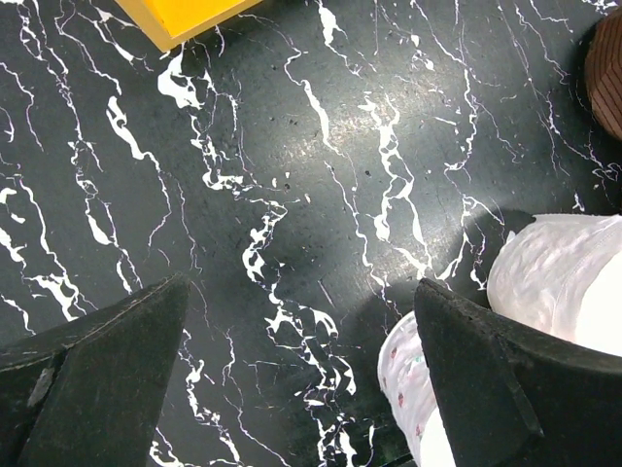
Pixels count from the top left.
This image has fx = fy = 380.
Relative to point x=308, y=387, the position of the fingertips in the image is higher.
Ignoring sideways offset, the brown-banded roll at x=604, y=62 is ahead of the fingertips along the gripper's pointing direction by 19.0 centimetres.
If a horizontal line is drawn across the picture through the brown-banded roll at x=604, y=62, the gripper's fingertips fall below it.
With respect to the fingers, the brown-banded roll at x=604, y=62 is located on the right.
